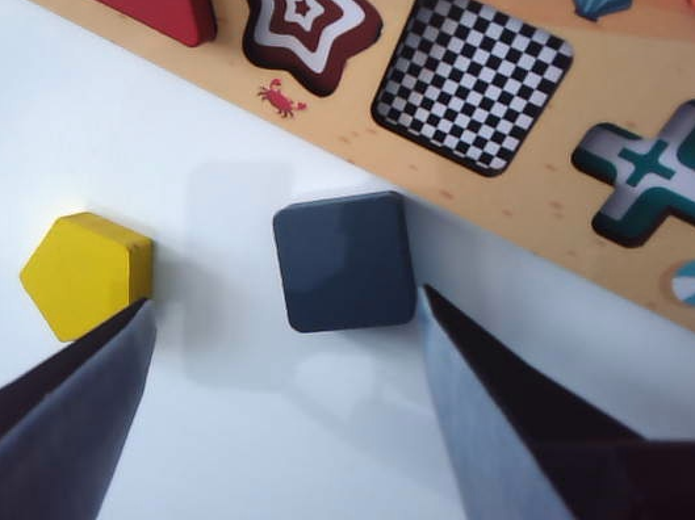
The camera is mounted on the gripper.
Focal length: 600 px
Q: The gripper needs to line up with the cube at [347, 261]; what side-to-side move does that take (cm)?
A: 1.5 to the right
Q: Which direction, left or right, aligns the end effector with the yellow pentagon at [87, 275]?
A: left
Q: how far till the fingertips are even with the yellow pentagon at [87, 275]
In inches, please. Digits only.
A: 1.0
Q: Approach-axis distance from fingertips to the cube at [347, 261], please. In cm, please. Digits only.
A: 1.1
